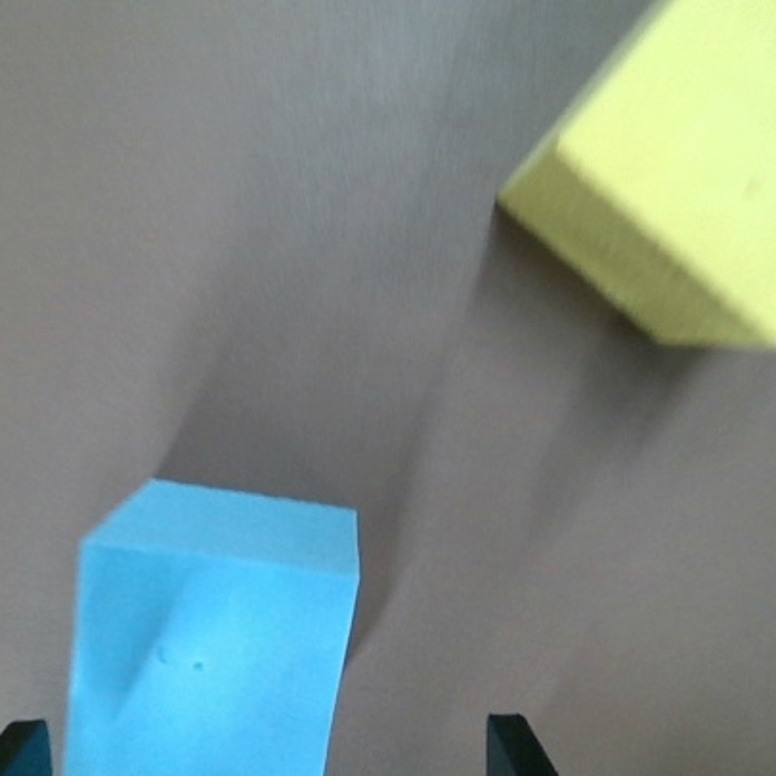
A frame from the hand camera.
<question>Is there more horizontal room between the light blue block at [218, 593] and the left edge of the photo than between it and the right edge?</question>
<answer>no</answer>
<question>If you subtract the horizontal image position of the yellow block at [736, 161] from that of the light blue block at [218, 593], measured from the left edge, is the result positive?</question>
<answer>no</answer>
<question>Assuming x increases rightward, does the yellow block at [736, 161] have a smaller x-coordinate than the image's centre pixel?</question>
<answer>no</answer>
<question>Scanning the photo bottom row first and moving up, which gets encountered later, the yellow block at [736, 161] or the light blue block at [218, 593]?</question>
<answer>the yellow block</answer>
